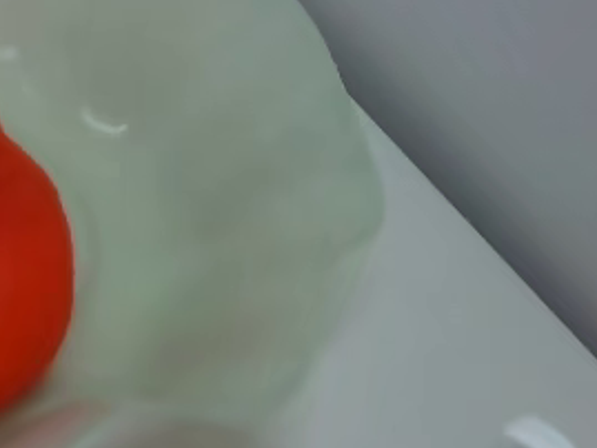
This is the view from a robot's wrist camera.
Tell me how far into the scene the surface at (531, 402) sits, measured from the camera. 398 mm.
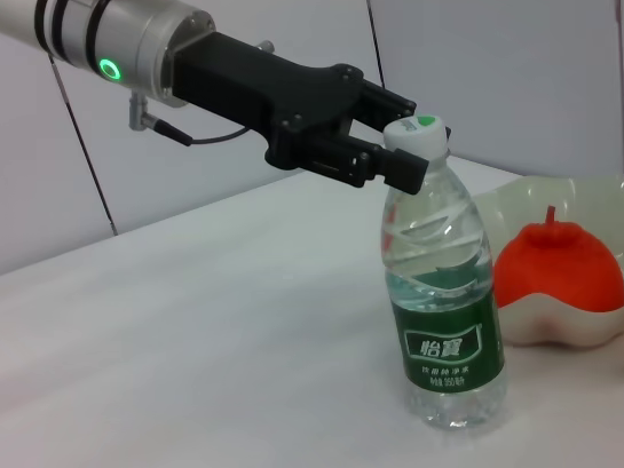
Tell me how far into the scene the surface at (183, 161) sits, measured from the camera. 882 mm.
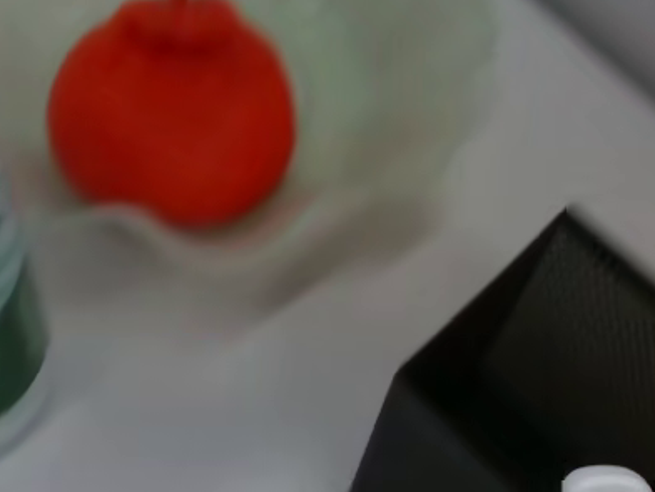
Tell me how far into the scene the surface at (116, 159) sits, measured from the camera. 342 mm.
